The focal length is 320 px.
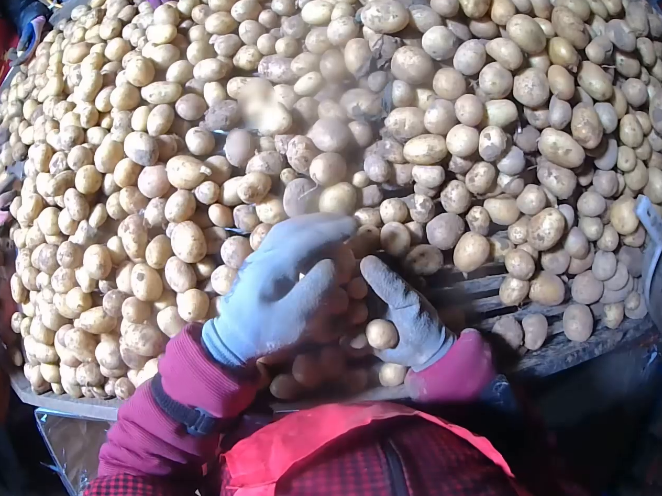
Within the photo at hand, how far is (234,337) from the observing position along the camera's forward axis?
9.82 inches

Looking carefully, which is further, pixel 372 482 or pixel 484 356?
pixel 484 356

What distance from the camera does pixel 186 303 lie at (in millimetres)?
358

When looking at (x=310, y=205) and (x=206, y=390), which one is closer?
(x=206, y=390)

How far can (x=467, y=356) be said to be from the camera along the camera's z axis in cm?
28.8

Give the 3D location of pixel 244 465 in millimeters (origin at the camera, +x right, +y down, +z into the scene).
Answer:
(-64, 160, 193)

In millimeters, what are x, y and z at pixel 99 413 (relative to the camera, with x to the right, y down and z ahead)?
(-371, 258, 363)

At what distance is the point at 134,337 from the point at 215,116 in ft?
1.03

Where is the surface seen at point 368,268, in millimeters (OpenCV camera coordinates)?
(33, 18, 284)

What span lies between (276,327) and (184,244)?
7.42 inches

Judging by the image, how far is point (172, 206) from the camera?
36.1 centimetres

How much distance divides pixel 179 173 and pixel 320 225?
0.21 meters

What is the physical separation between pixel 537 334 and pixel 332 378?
0.953ft

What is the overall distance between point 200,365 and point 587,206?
492 millimetres

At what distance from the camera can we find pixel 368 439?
0.21 m

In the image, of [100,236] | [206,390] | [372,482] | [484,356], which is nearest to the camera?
[372,482]

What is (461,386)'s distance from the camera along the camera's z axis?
0.28 m

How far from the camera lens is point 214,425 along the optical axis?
0.25 meters

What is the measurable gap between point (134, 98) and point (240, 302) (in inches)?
15.09

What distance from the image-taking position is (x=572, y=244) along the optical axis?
355mm

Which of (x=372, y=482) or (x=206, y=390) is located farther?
(x=206, y=390)

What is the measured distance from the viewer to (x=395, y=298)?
0.29 meters

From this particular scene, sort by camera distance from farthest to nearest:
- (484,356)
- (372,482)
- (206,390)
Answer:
(484,356)
(206,390)
(372,482)
